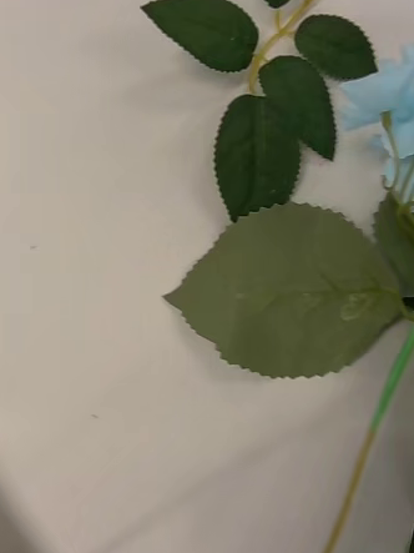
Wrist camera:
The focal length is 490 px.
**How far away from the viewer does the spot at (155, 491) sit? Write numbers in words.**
Two hundred forty-six millimetres.

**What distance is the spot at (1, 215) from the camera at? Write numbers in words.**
Two hundred sixty millimetres.

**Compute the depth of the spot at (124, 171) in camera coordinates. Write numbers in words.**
Two hundred fifty-eight millimetres.

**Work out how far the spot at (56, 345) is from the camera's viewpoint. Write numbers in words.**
Two hundred fifty-four millimetres.

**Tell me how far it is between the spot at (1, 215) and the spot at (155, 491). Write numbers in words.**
One hundred sixty-five millimetres.

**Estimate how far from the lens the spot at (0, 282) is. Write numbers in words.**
Two hundred fifty-seven millimetres.

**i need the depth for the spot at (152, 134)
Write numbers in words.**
Two hundred fifty-nine millimetres.

